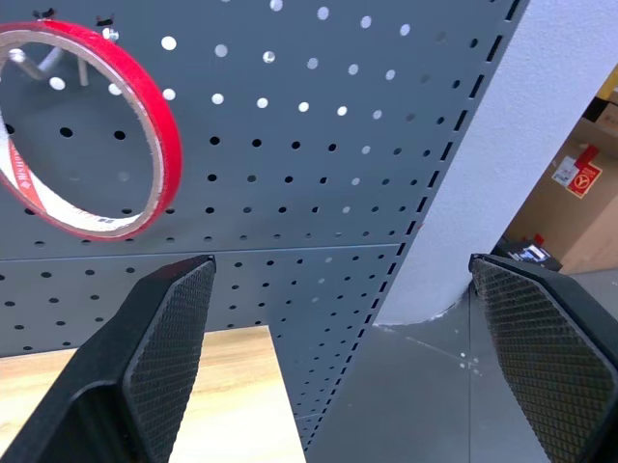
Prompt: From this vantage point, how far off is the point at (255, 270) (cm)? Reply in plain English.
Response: The depth of the point at (255, 270) is 29.5 cm.

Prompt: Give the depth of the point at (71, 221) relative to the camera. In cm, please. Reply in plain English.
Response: The camera is separated from the point at (71, 221) by 20.9 cm.

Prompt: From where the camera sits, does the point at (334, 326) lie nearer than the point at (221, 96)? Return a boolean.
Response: false

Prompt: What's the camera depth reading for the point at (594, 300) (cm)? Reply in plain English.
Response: The point at (594, 300) sits 7.1 cm from the camera.

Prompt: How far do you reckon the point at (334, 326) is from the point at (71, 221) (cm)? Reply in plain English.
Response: The estimated distance from the point at (71, 221) to the point at (334, 326) is 26.2 cm.

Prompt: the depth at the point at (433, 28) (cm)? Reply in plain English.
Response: The distance from the camera to the point at (433, 28) comes out to 20.9 cm.

